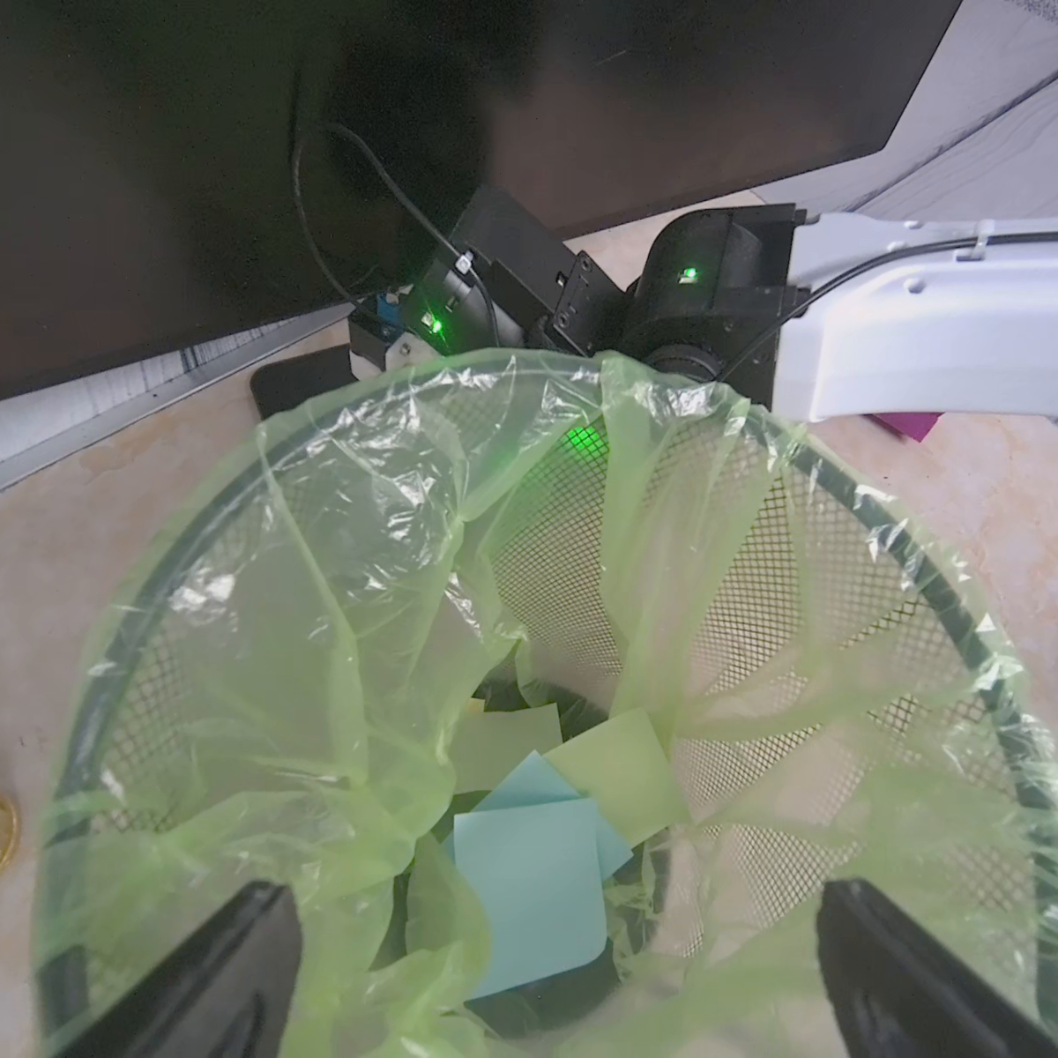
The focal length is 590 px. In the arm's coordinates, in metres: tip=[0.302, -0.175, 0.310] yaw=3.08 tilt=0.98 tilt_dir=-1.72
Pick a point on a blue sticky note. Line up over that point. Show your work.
Blue sticky note: pixel (533, 784)
Going straight down, the gripper lands at: (470, 893)
Offset right in the picture: about 0.025 m
Offset up in the picture: about 0.043 m
Picture right, in the arm's axes = (cos(yaw), sin(yaw)) = (cos(3.08), sin(3.08)) = (-0.998, 0.062)
Picture up, in the arm's axes = (-sin(yaw), cos(yaw)) = (-0.062, -0.998)
Move = offset right * picture right + offset up * picture up = 0.025 * (-0.998, 0.062) + 0.043 * (-0.062, -0.998) = (-0.028, -0.041) m
Goal = tip + move = (0.302, -0.175) + (-0.028, -0.041) = (0.274, -0.216) m
Length of the move = sqrt((-0.028)^2 + (-0.041)^2) = 0.050 m
Lined up already (within 0.02 m)? 0.050 >= 0.02, so no
